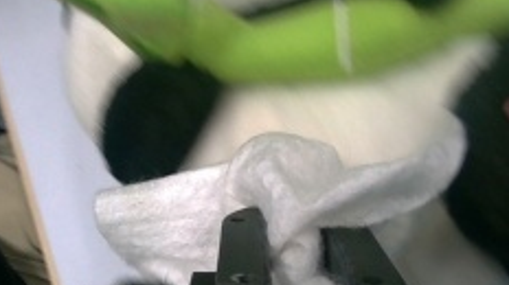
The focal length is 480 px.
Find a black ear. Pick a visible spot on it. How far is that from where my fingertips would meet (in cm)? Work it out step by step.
Where the fingertips would meet: pixel (278, 238), depth ~ 11.2 cm
Black ear: pixel (165, 97), depth ~ 12.7 cm
Ahead = object depth - fingertip depth = 12.7 - 11.2 = 1.5 cm
Right of the fingertips ~ -2.9 cm
Down from the fingertips ~ -3.7 cm
Distance = sqrt(ahead**2 + right**2 + down**2) = sqrt(1.5**2 + (-2.9)**2 + (-3.7)**2) = 4.9 cm
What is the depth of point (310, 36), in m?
0.113
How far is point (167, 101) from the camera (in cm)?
12.6
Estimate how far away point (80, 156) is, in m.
0.256
